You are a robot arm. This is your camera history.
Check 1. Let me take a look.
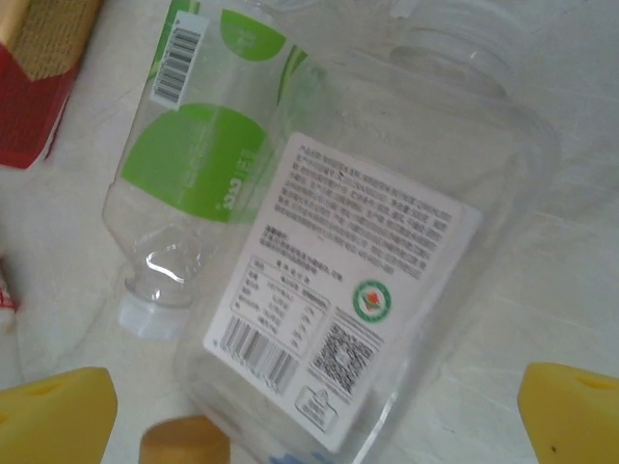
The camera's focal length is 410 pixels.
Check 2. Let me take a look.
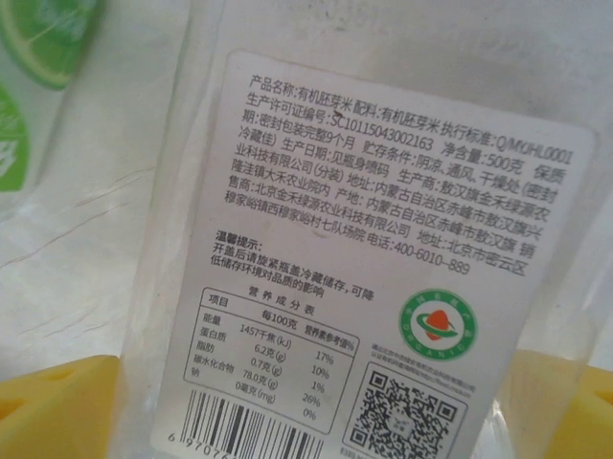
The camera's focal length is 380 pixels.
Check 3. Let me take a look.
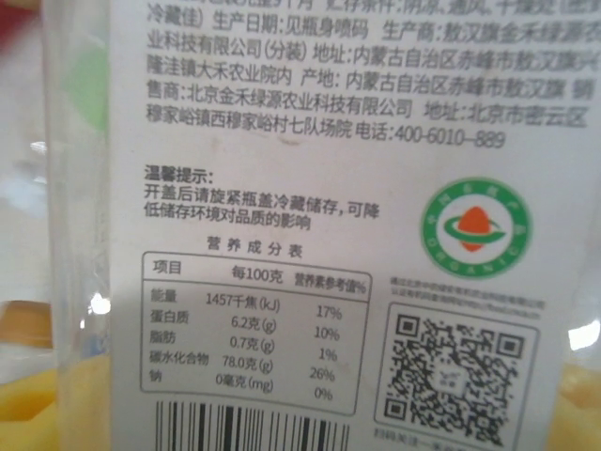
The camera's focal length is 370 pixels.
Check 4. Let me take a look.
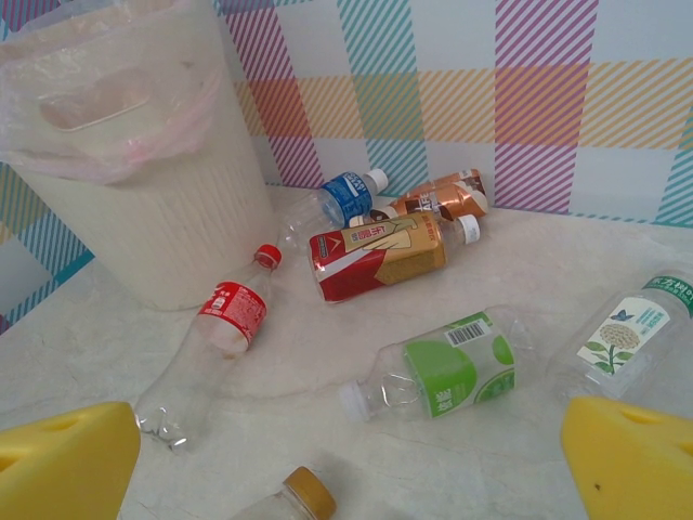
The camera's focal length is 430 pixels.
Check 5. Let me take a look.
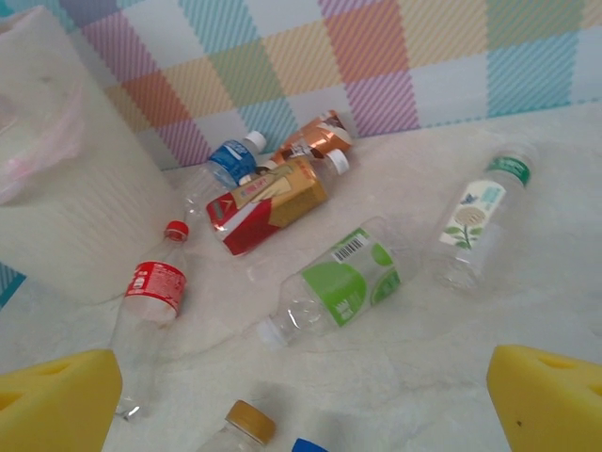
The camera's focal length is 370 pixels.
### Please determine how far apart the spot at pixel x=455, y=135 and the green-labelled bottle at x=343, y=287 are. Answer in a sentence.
The distance from the spot at pixel x=455, y=135 to the green-labelled bottle at x=343, y=287 is 27.8cm.

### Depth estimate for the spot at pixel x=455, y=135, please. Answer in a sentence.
Seen from the camera, the spot at pixel x=455, y=135 lies at a depth of 47.0cm.

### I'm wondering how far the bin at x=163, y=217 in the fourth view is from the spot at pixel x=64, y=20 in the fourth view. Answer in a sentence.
Taking depth into account, the spot at pixel x=64, y=20 in the fourth view and the bin at x=163, y=217 in the fourth view are 29.7cm apart.

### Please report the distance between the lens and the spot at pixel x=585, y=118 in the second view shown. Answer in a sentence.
The spot at pixel x=585, y=118 in the second view shown sits 10.2cm from the camera.

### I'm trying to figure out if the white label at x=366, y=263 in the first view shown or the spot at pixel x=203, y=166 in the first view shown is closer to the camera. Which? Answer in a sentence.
Between the white label at x=366, y=263 in the first view shown and the spot at pixel x=203, y=166 in the first view shown, the one closer to the camera is the white label at x=366, y=263 in the first view shown.

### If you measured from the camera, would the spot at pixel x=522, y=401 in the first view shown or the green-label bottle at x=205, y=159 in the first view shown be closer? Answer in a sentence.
Measured from the camera, the closer of the spot at pixel x=522, y=401 in the first view shown and the green-label bottle at x=205, y=159 in the first view shown is the spot at pixel x=522, y=401 in the first view shown.

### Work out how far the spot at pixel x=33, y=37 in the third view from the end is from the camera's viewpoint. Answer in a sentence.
The range from the camera to the spot at pixel x=33, y=37 in the third view from the end is 28.0cm.

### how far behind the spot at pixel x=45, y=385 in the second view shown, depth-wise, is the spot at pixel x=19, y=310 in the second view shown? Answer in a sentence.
The distance from the camera to the spot at pixel x=19, y=310 in the second view shown minus the distance to the spot at pixel x=45, y=385 in the second view shown comes out to 7.4cm.

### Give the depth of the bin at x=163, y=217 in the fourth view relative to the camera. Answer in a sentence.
The bin at x=163, y=217 in the fourth view lies at roughly 43.0cm from the camera.

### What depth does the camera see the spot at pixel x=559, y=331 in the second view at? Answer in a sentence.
Relative to the camera, the spot at pixel x=559, y=331 in the second view sits at a depth of 11.5cm.

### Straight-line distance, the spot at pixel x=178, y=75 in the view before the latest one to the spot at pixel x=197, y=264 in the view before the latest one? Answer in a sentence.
Measured in 3D, the distance from the spot at pixel x=178, y=75 in the view before the latest one to the spot at pixel x=197, y=264 in the view before the latest one is 20.2cm.

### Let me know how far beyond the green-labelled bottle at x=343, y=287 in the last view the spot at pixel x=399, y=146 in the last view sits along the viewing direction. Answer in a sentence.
The difference in camera distance, the spot at pixel x=399, y=146 in the last view minus the green-labelled bottle at x=343, y=287 in the last view, is 17.4cm.

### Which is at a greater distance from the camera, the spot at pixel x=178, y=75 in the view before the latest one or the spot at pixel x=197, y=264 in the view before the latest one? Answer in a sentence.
Ranking the spot at pixel x=178, y=75 in the view before the latest one and the spot at pixel x=197, y=264 in the view before the latest one by depth, the farther comes out as the spot at pixel x=197, y=264 in the view before the latest one.

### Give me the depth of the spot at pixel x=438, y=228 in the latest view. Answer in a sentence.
The camera is separated from the spot at pixel x=438, y=228 in the latest view by 32.1cm.

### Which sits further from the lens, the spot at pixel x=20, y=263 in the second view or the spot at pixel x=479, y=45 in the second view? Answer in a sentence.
From the camera's viewpoint, the farther of the spot at pixel x=479, y=45 in the second view and the spot at pixel x=20, y=263 in the second view is the spot at pixel x=20, y=263 in the second view.

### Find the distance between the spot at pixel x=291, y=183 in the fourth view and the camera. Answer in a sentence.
The spot at pixel x=291, y=183 in the fourth view sits 71.5cm from the camera.

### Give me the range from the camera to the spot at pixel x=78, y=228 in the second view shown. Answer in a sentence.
The spot at pixel x=78, y=228 in the second view shown lies at roughly 13.6cm from the camera.

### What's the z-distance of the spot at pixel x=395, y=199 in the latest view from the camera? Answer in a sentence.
From where the picture was taken, the spot at pixel x=395, y=199 in the latest view is about 43.8cm away.

